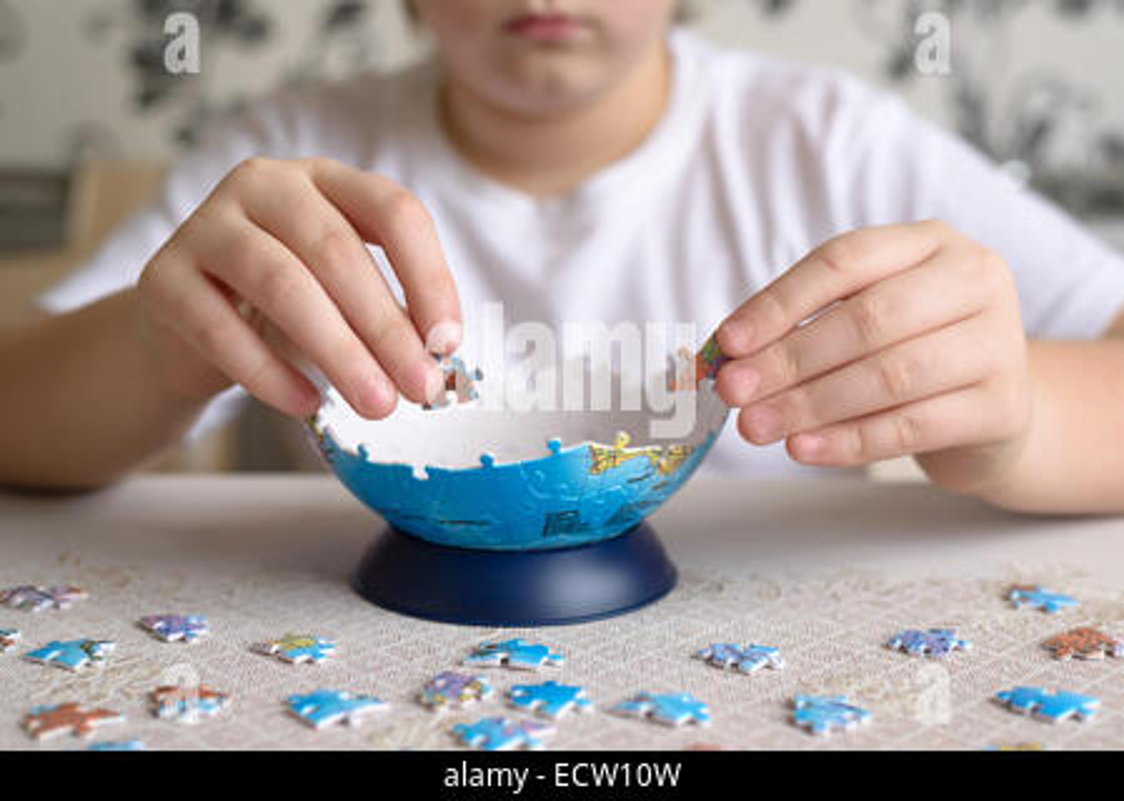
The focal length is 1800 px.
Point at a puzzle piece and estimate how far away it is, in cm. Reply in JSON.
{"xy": [1050, 704], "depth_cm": 54.9}
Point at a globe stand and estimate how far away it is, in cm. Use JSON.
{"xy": [514, 579], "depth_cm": 62.5}
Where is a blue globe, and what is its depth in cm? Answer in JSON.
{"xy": [521, 486], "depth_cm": 60.2}
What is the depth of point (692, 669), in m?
0.58
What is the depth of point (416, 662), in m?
0.59
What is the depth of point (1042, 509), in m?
0.74
